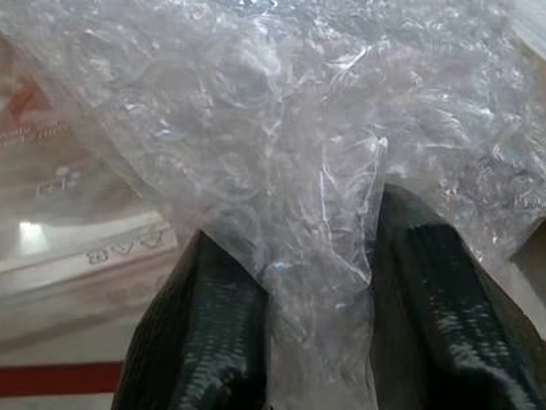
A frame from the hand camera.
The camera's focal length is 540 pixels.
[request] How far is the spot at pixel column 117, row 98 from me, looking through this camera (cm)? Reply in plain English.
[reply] About 8.9 cm.
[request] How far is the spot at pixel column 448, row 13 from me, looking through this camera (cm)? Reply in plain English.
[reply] About 15.2 cm.
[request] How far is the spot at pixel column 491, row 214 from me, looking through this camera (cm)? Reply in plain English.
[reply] About 10.8 cm.
